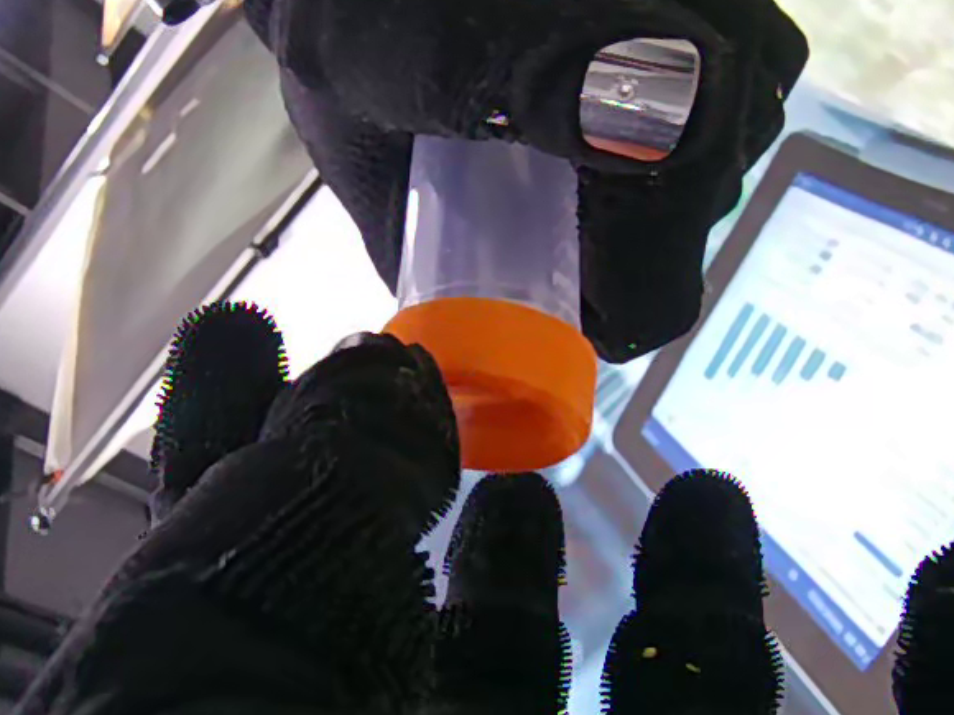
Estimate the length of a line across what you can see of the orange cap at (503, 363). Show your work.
Actual span ≈ 3.1 cm
Edge pixels: (465, 297), (559, 461)
Apparent span = √((559 - 465)² + (461 - 297)²) = 189 px
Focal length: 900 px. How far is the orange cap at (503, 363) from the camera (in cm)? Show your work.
Distance = focal length × actual span / apparent span = 900 × 3.1 / 189 = 14.8 cm
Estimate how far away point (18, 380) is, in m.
3.554
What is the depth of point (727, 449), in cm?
80.2
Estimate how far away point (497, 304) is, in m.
0.141
